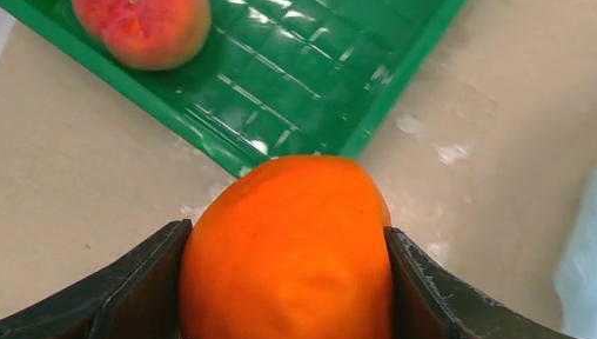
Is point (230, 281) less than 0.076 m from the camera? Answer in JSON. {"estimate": false}
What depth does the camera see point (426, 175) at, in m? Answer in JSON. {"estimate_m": 0.351}
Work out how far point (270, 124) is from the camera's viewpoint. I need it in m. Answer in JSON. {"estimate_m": 0.350}
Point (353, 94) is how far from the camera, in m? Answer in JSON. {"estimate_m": 0.350}
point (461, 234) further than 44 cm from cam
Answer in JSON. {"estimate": false}
